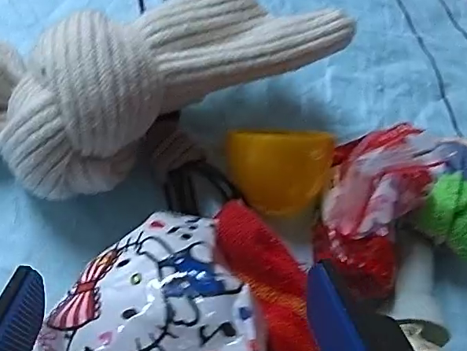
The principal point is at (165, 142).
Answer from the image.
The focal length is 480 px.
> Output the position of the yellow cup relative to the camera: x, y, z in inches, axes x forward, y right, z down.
[6.4, 1.5, 0.2]
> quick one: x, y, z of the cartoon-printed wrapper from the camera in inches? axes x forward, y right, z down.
[4.4, -0.1, 1.8]
